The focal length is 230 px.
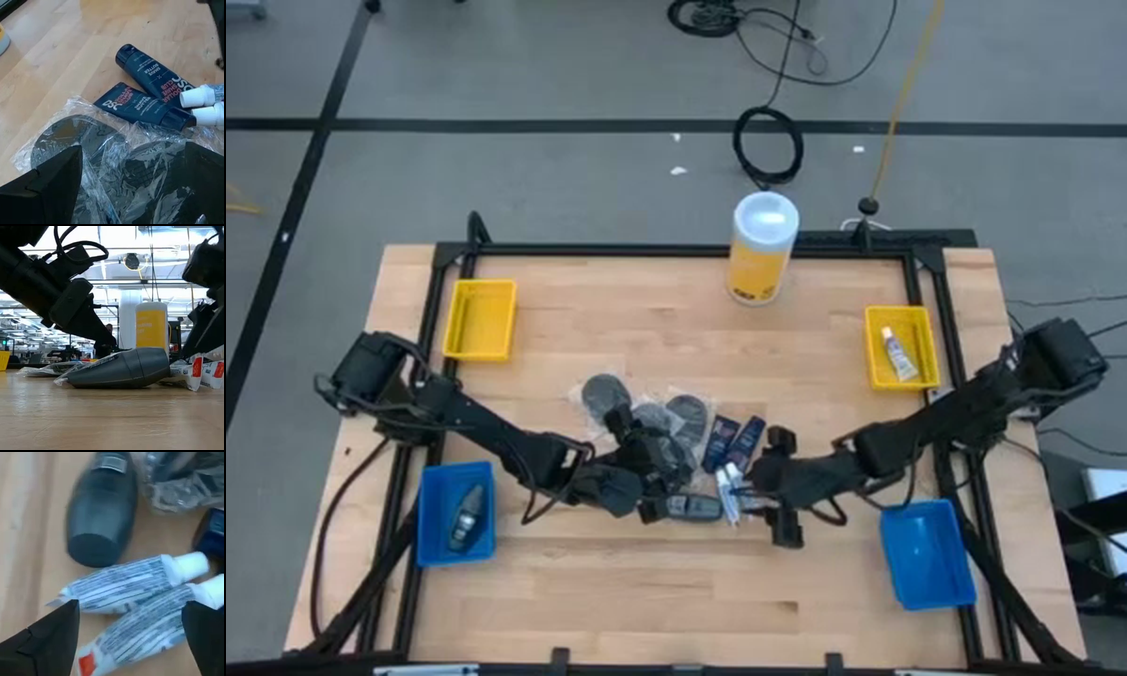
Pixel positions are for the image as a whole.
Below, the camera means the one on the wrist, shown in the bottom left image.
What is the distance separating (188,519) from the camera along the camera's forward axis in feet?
0.573

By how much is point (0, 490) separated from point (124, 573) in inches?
5.59

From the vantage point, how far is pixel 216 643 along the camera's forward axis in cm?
7.9

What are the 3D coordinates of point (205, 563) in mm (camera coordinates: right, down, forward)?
(57, 0, 141)

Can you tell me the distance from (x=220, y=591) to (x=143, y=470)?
9.8 cm

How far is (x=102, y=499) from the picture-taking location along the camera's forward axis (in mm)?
136

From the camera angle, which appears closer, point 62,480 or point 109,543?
point 109,543

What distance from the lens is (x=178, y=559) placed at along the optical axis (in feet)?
0.465

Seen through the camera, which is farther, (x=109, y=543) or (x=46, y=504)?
(x=46, y=504)

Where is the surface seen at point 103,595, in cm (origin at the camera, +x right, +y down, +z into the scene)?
(-0.5, 1.8, 13.2)

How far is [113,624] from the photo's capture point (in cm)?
12.4

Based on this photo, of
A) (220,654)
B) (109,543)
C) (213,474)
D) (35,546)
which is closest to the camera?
(220,654)

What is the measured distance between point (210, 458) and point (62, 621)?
14.5cm

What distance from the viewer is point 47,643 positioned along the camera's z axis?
65 millimetres

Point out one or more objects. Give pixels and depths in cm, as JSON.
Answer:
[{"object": "dark grey bottle", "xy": [101, 504], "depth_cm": 13.4}]

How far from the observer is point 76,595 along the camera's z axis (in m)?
0.129

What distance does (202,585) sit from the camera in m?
0.131

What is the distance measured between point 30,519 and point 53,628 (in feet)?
0.437
